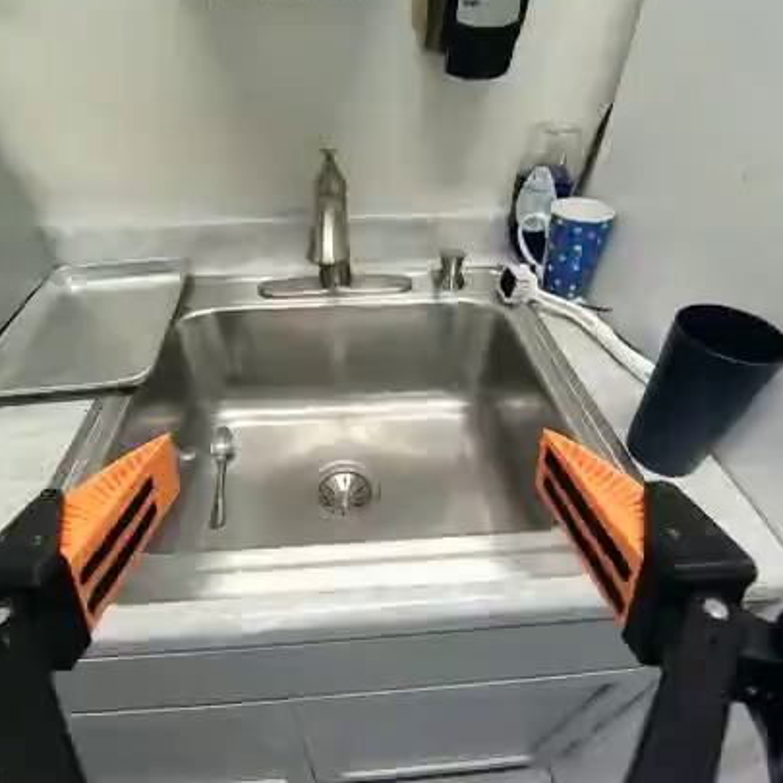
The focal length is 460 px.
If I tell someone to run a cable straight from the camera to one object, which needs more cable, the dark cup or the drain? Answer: The drain
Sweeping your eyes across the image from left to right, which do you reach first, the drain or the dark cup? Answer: The drain
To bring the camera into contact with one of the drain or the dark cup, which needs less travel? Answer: The dark cup
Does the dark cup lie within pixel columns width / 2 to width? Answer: Yes
